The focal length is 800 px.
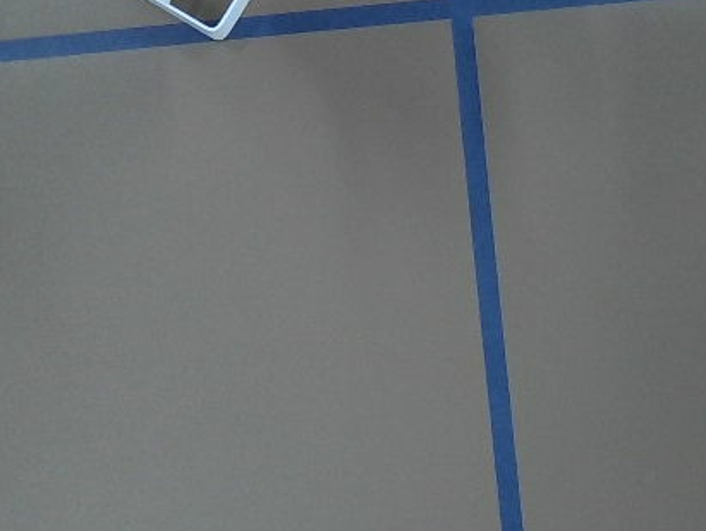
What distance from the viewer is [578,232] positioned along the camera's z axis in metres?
0.363

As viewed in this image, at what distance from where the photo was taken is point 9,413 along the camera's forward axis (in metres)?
0.376

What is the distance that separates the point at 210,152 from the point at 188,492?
0.156 m

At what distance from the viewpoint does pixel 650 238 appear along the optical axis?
1.186 feet

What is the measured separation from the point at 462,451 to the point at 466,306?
6.6 cm

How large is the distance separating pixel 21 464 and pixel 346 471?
149 mm

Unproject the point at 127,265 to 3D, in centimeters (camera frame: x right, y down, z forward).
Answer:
(-10.3, 0.0, 37.4)

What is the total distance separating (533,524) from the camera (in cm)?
36.4

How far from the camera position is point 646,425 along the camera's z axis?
1.185 ft

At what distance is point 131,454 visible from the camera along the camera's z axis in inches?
14.69

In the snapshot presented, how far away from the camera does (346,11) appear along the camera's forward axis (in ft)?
1.210

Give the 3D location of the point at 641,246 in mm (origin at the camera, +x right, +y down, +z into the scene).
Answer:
(133, -9, 361)

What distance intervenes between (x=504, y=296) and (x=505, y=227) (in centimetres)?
3.2

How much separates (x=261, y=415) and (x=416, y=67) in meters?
0.175

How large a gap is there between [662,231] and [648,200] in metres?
0.016

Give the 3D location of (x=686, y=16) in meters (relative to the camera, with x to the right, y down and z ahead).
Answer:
(0.154, -0.115, 0.361)

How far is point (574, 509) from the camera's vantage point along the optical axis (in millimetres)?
363

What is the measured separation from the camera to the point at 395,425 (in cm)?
36.7
